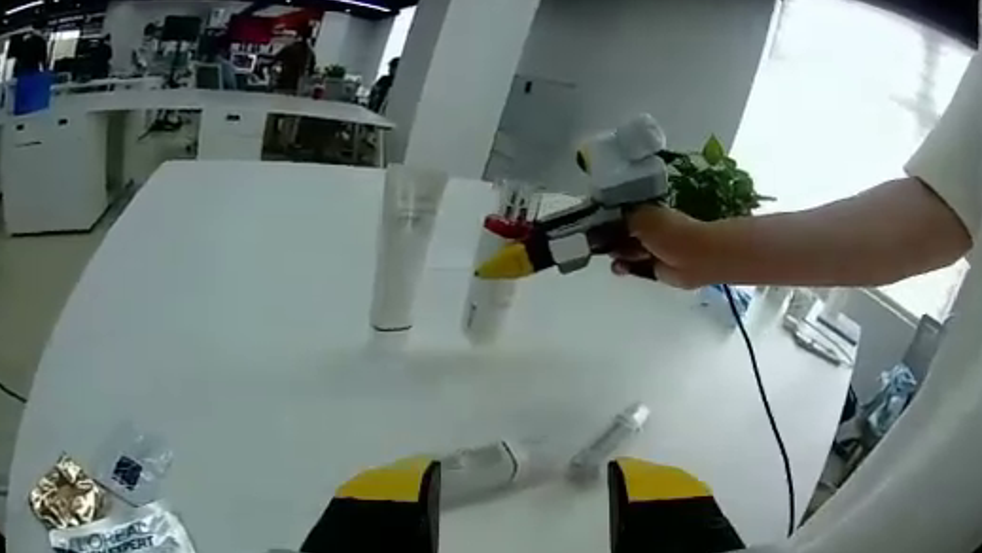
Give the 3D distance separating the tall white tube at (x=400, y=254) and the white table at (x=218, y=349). about 7.9 in
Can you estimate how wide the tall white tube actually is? about 1.8 in
